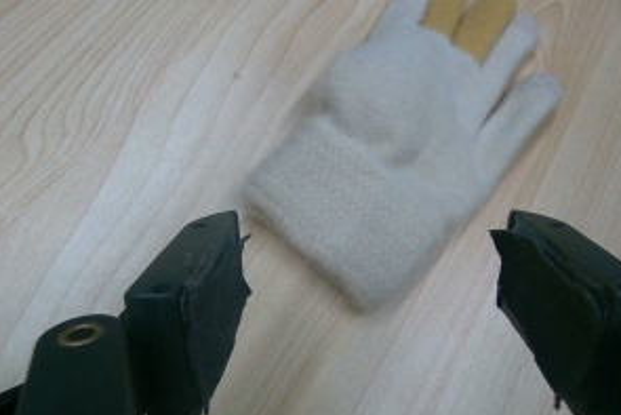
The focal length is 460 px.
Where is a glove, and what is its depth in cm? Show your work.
Location: (382, 173)
Endpoints: (333, 65), (485, 199)
Size in the image = √((485 − 333)² + (199 − 65)²) = 203 px
Actual size ≈ 9.0 cm
Depth = focal length × actual size / size in the image = 460 × 9.0 / 203 = 20.4 cm
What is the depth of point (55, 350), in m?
0.068
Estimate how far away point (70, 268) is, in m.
0.172
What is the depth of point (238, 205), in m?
0.193
